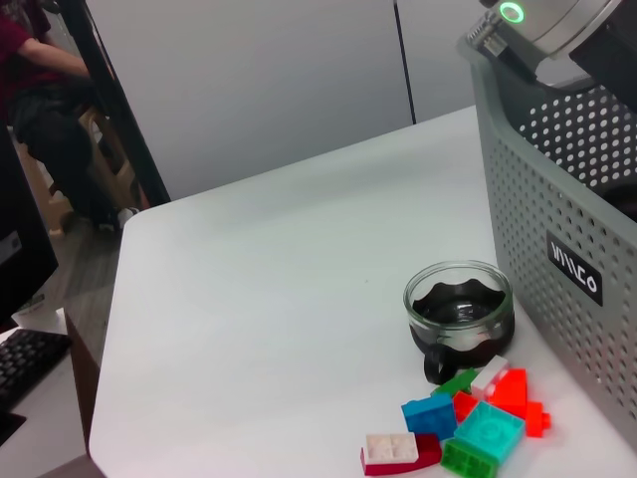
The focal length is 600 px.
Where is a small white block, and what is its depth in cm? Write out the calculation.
Location: (483, 385)
Edge pixels: (475, 396), (505, 358)
Size in the image = sqrt((505 - 475)^2 + (396 - 358)^2) = 48 px
Physical size ≈ 3.5 cm
Depth = focal length * physical size / size in the image = 600 * 3.5 / 48 = 43.8 cm
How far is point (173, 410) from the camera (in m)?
0.47
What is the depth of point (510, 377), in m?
0.40
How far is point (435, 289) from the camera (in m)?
0.46
